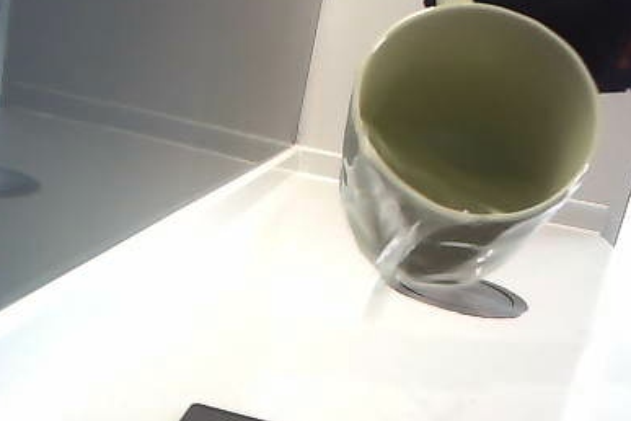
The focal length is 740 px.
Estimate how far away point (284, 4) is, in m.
1.067
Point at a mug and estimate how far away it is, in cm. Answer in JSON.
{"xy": [472, 123], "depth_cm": 30.9}
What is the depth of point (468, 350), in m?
0.687
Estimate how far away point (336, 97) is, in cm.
135.6
